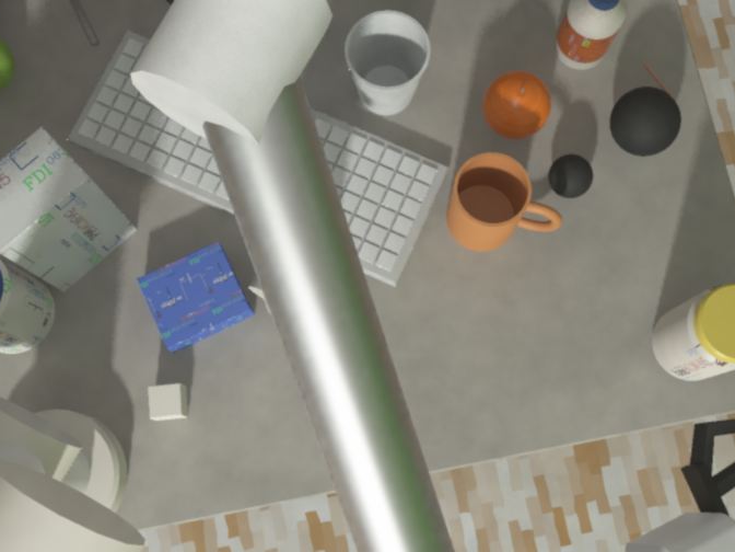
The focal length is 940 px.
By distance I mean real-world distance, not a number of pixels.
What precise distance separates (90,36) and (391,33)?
0.311m

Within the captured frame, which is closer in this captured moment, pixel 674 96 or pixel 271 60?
pixel 271 60

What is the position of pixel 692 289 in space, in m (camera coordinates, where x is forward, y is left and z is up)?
(0.908, -0.314, -0.013)

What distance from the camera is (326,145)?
3.033ft

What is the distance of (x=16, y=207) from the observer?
29.99 inches

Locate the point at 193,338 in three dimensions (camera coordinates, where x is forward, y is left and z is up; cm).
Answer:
(87.9, 16.3, -5.9)

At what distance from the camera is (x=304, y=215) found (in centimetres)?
37.4

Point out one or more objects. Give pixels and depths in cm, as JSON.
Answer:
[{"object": "jar", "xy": [714, 332], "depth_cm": 76.9}, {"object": "ball", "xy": [645, 121], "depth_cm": 87.8}, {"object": "box", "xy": [45, 211], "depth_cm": 76.1}]

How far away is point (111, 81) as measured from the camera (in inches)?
37.02

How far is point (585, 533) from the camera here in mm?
1516

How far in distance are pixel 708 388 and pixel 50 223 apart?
2.011 ft

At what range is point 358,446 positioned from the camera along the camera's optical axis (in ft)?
1.329

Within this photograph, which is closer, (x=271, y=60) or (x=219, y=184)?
(x=271, y=60)

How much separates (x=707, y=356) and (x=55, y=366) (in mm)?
592

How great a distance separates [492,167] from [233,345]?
29.8 centimetres

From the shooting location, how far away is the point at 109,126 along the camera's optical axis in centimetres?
93.1

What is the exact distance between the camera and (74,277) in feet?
2.964
